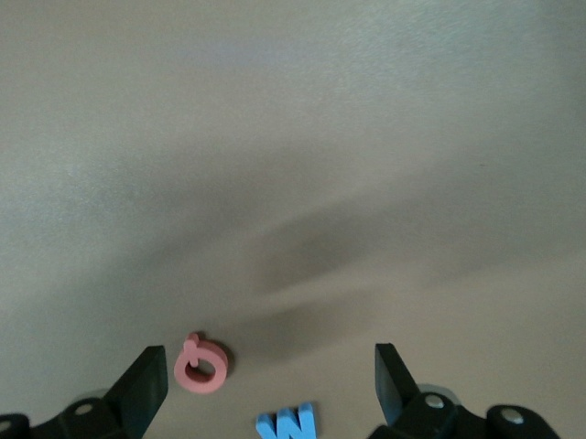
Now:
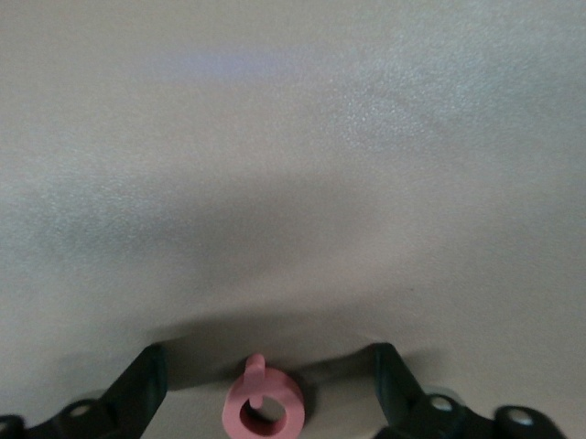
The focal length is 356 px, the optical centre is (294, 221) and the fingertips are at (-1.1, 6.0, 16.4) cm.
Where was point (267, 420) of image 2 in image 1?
[206, 374]
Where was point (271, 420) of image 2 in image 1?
[208, 373]
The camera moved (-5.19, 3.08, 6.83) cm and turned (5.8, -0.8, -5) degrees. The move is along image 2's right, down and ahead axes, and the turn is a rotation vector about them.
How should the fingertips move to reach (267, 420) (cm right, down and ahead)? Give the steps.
Match in image 1: (206, 374)
Lens distortion: small
Corrected for the turn = (206, 374) rotated by (-5.8, 0.8, 5) degrees = (192, 409)
Disparity in x = 192 - 267 = -75 px
Pixels from centre = 192 - 294 = -102 px
Depth = (focal length · move right - pixels from centre · move ahead) / disparity = (356 · (-5.19) - (-102) · 6.83) / (-75) = (-1847.64 - (-696.66)) / (-75) = -1150.98 / (-75) = 15.3 cm
Right of the camera ≈ -1.2 cm
Down from the camera ≈ 8.7 cm
Offset = (right, down, depth) - fingertips = (-1.2, 8.7, 15.3) - (-1.1, 6.0, 16.4) = (-0.1, 2.7, -1.1) cm
Is that point where the fingertips would close? no
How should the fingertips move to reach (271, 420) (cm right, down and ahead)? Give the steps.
Match in image 1: (208, 373)
Lens distortion: small
Corrected for the turn = (208, 373) rotated by (-5.8, 0.8, 5) degrees = (194, 409)
Disparity in x = 194 - 271 = -77 px
Pixels from centre = 194 - 294 = -100 px
Depth = (focal length · move right - pixels from centre · move ahead) / disparity = (356 · (-5.19) - (-100) · 6.83) / (-77) = (-1847.64 - (-683)) / (-77) = -1164.64 / (-77) = 15.1 cm
Right of the camera = (x - centre x) · depth / focal length = (271 - 294) · 15.1 / 356 = -1.0 cm
Down from the camera = (y - centre y) · depth / focal length = (420 - 221) · 15.1 / 356 = 8.4 cm
Offset = (right, down, depth) - fingertips = (-1.0, 8.4, 15.1) - (-1.1, 6.0, 16.4) = (0.1, 2.4, -1.3) cm
Is that point where the fingertips would close? no
